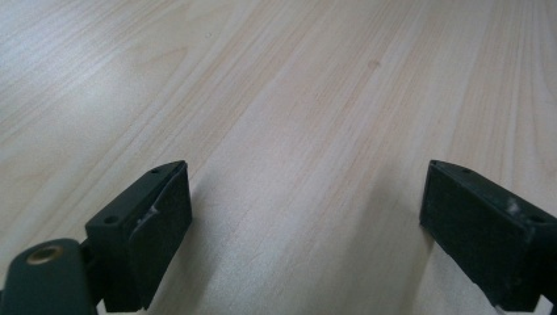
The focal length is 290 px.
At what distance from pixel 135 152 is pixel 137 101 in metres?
0.03

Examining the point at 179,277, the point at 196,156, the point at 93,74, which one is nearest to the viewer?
the point at 179,277

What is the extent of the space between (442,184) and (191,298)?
0.09 metres

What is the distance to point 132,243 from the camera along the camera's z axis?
0.06 m

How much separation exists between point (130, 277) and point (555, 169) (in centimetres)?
15.3

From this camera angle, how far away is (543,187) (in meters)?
0.11

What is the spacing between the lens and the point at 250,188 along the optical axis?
110 millimetres

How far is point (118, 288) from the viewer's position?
0.06 meters

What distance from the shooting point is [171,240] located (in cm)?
7.9

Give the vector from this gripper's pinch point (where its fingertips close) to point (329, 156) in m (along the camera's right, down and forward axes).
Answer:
(0.011, -0.008, 0.003)

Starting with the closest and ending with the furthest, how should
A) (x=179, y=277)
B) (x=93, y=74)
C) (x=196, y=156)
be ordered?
1. (x=179, y=277)
2. (x=196, y=156)
3. (x=93, y=74)

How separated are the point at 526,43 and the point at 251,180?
0.16 metres

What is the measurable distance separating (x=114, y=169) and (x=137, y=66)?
0.06 m

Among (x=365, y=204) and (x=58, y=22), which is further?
(x=58, y=22)

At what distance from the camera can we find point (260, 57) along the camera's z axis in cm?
14.3

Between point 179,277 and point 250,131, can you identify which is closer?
point 179,277

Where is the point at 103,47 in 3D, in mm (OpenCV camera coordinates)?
(-90, -57, 145)

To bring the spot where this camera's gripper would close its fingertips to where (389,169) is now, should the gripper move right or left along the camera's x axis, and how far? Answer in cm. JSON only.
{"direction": "right", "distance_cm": 3.5}

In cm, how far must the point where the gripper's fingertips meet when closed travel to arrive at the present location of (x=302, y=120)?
2.7

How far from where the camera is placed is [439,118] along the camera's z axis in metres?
0.13

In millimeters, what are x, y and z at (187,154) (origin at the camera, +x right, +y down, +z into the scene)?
(-38, -1, 117)

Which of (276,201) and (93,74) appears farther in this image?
(93,74)

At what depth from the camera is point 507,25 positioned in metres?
0.15

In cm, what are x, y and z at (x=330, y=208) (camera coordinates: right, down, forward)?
(1.9, 1.9, 10.7)

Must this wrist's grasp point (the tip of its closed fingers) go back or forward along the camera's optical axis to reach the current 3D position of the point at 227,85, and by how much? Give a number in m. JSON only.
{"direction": "forward", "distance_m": 0.021}

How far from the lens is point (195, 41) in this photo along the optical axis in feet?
0.49
